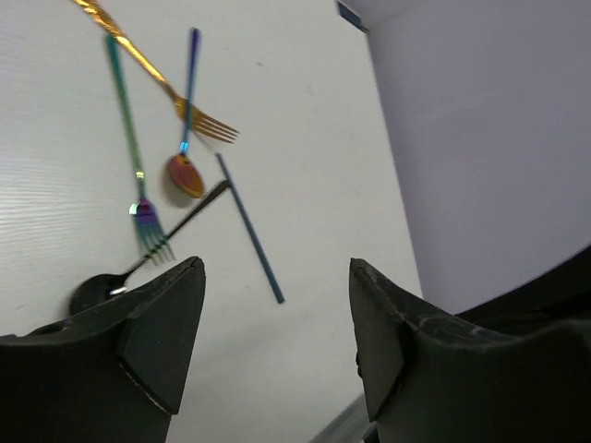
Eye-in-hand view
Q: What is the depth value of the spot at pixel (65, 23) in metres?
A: Roughly 0.30 metres
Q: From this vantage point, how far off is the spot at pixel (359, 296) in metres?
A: Roughly 0.12 metres
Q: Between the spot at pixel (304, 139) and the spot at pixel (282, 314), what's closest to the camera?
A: The spot at pixel (282, 314)
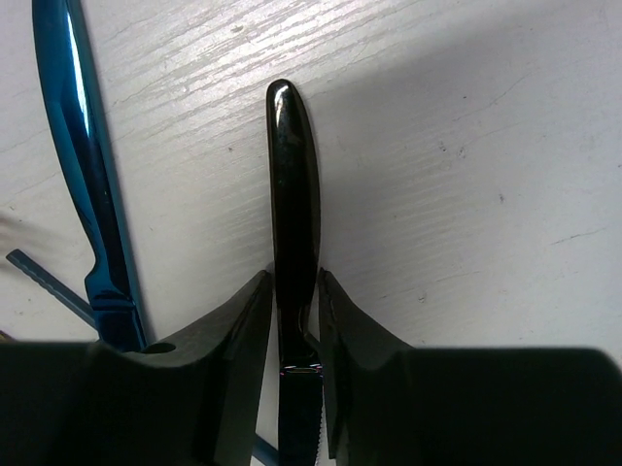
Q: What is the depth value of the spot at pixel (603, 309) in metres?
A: Roughly 0.15 metres
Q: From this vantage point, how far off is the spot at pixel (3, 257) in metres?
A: Roughly 0.15 metres
